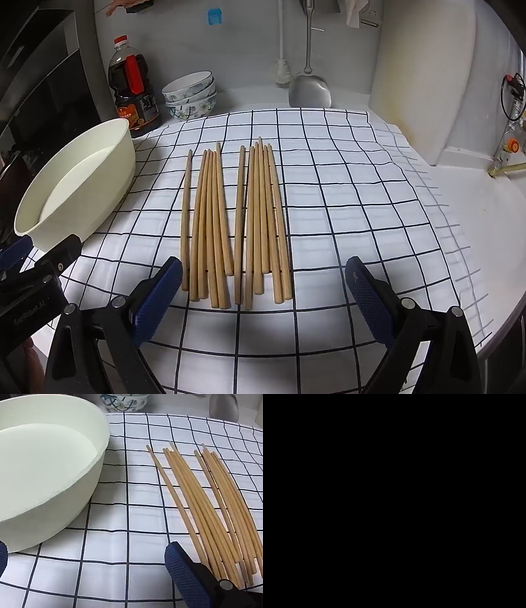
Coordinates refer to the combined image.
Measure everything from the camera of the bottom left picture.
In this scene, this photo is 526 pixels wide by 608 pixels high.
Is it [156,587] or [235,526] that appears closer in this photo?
[156,587]

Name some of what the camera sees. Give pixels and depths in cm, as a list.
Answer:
- cream round basin (10, 478): 22.4 cm

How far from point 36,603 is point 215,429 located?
44.6 centimetres

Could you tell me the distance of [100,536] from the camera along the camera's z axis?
0.689 feet

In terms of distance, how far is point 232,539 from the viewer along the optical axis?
0.23 m

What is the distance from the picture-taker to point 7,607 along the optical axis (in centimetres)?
13.8

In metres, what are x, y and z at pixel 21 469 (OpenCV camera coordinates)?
(-0.151, -0.043, 0.238)

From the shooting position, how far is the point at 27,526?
140mm

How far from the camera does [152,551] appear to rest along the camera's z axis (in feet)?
0.68

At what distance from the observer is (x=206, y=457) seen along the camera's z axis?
0.33 meters

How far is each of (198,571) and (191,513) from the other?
6.65 inches

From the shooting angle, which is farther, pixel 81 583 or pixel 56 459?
pixel 56 459

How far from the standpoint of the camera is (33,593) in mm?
154

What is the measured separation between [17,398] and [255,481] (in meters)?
0.46

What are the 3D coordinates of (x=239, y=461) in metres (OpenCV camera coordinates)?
(0.220, -0.072, 0.347)

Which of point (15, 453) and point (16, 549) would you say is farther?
point (15, 453)

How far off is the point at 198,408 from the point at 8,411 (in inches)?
18.86

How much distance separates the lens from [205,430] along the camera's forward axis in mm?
385
